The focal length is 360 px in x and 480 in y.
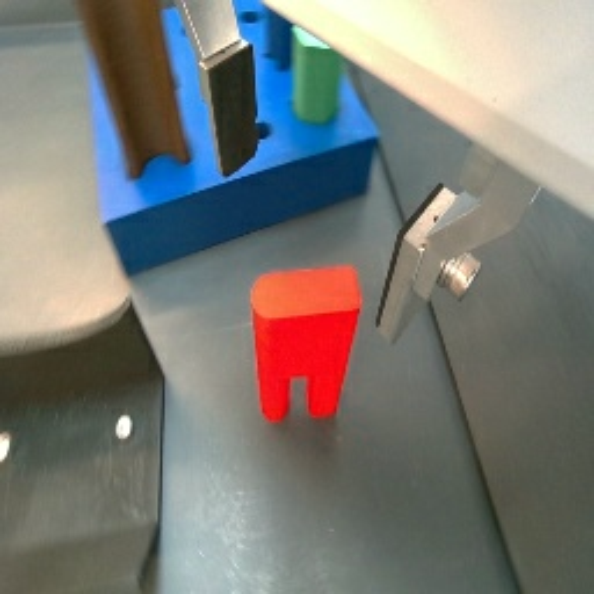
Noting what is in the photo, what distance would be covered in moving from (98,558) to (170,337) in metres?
0.118

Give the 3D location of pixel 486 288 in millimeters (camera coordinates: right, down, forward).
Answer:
(139, -4, 255)

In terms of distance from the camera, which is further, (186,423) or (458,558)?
(186,423)

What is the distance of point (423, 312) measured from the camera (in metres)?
0.290

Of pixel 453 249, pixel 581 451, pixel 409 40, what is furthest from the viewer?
pixel 581 451

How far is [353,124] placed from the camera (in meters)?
0.315

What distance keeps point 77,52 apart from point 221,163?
0.425 m

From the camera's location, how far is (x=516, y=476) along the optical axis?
215 mm

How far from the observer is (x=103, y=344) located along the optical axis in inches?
8.45

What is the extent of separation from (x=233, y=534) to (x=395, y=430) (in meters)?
0.118

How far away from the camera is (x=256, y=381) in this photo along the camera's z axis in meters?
0.262

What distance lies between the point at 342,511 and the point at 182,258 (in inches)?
7.74

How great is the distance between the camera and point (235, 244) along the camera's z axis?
0.318 m

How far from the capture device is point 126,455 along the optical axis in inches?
9.08

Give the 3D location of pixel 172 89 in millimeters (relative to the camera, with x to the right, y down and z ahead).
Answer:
(-81, -108, 250)

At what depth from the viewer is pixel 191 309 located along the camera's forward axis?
0.288 metres

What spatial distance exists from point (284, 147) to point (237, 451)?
182mm

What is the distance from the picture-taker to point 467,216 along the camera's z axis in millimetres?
93

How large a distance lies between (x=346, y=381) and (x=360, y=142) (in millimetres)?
152

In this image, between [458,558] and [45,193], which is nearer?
[458,558]

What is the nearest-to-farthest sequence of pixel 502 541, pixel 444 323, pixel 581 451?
pixel 581 451 → pixel 502 541 → pixel 444 323

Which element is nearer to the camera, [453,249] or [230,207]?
[453,249]

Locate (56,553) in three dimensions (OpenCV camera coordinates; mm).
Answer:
(-130, 107, 200)
